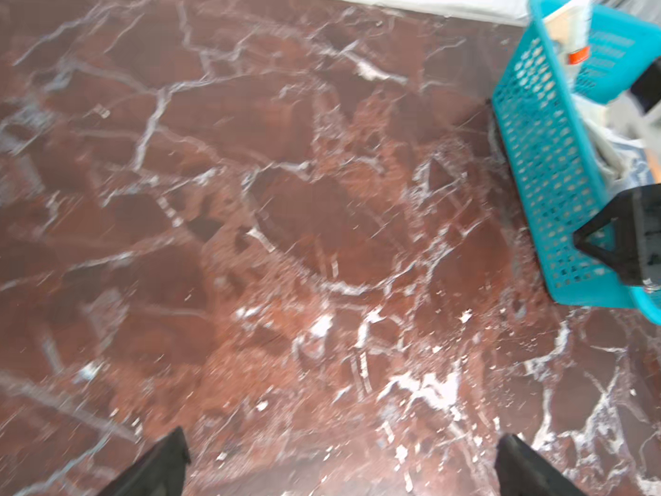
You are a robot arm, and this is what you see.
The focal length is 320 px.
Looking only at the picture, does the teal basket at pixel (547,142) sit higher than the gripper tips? Yes.
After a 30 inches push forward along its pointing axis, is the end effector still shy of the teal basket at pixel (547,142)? no
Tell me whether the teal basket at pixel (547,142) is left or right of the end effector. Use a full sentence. With the gripper as reference, the teal basket at pixel (547,142) sits to the right.
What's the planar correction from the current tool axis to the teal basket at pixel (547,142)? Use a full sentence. Aligning the claw with the teal basket at pixel (547,142) in the gripper's frame takes 9.2 inches right and 2.0 inches up.
